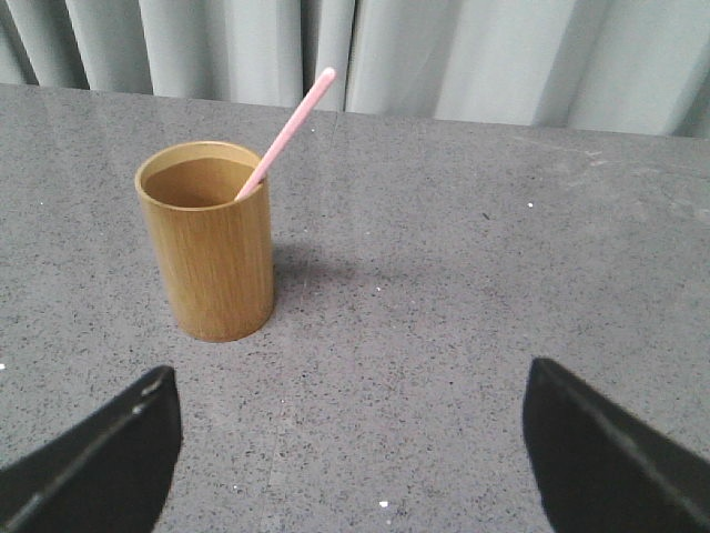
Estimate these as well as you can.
Q1. Tell me how far into the scene the bamboo holder near (208, 242) sits, measured from the camera. Use inches.
A1. The depth is 13.5 in.

Q2. At which pixel can you see the pale pink chopstick, and how far away, in inches?
A2. (287, 130), 12.5 in

